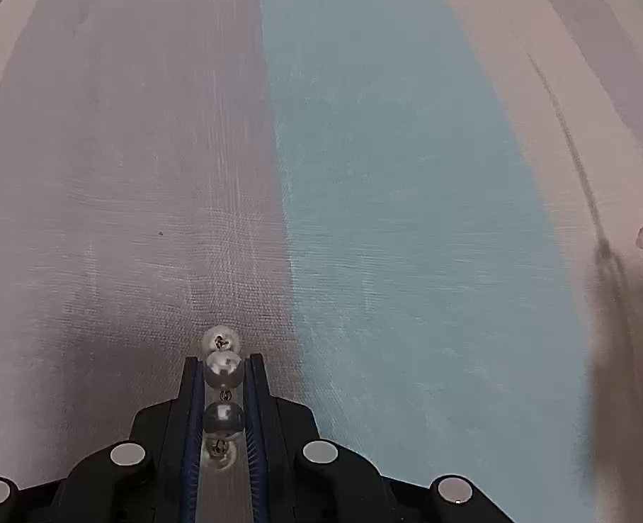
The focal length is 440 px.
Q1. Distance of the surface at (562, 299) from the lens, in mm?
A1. It's 199 mm away.

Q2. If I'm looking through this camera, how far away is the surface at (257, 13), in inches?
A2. It's about 9.0 in away.

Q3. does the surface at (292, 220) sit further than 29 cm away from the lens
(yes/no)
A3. No

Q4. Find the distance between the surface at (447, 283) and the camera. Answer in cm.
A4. Its depth is about 18.7 cm.

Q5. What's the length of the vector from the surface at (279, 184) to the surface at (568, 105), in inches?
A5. I'd say 9.2 in.

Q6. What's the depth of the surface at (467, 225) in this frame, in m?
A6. Around 0.201 m.

